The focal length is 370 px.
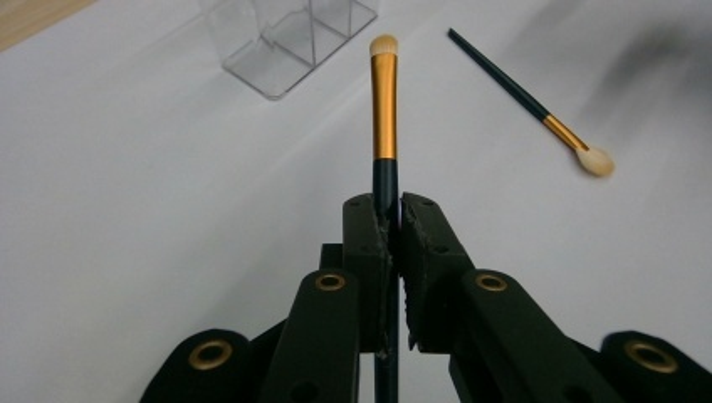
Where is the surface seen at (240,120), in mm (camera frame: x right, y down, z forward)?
(-80, -57, 253)

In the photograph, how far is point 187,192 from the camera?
228 mm

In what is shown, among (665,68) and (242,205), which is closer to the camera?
(242,205)

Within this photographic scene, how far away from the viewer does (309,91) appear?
266 mm

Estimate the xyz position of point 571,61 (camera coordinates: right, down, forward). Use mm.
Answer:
(172, -112, 289)

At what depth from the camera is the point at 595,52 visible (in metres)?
0.294

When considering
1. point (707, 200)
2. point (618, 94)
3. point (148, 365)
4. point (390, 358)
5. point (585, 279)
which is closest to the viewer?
point (390, 358)

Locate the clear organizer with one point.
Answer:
(289,37)

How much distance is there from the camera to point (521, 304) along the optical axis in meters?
0.064

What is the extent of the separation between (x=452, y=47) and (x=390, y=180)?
0.238 meters

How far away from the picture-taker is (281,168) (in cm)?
23.7

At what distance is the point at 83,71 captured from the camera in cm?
26.9

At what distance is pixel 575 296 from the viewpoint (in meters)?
0.207

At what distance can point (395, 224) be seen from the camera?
96 millimetres

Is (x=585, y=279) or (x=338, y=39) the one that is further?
(x=338, y=39)

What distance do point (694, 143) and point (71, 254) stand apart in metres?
0.413

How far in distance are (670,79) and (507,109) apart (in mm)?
141

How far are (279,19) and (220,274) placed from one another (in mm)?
164
